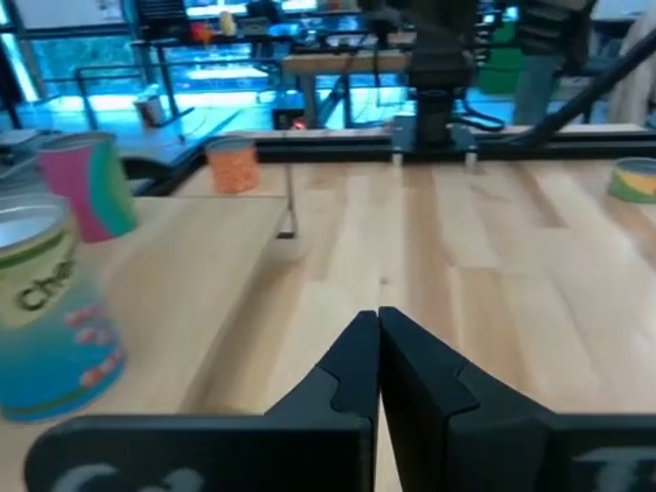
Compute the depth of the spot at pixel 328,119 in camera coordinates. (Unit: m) 2.664 m
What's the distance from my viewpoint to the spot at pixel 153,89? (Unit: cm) 374.0 cm
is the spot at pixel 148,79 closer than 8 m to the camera yes
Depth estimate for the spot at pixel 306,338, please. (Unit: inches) 13.3 in
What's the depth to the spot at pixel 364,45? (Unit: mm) 1920 mm
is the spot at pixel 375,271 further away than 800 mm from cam no
